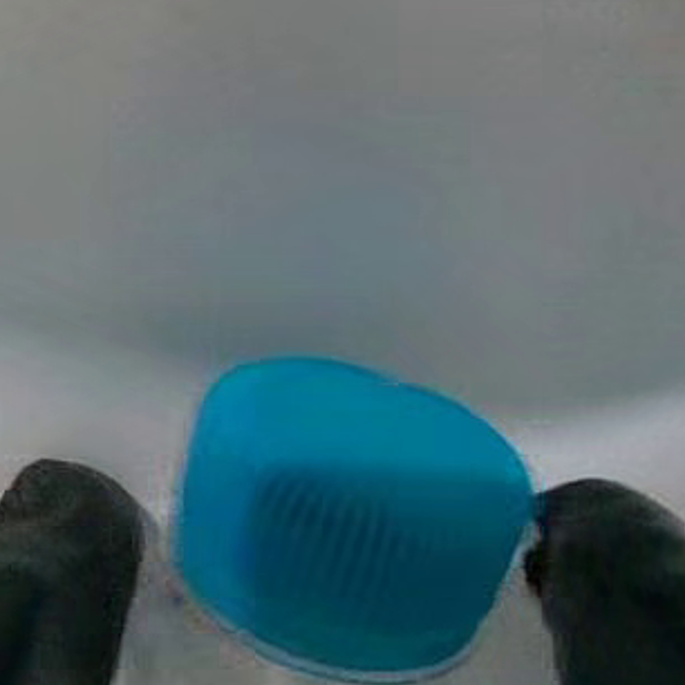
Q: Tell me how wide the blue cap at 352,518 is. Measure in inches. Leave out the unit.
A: 1.3
